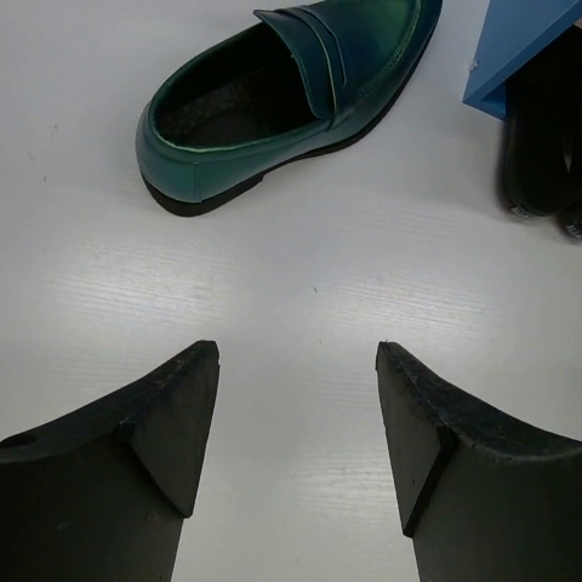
In the pointing direction, the distance still to close between the jaws and the dark green leather-look loafer near (x=318, y=103) is 23.6 centimeters.
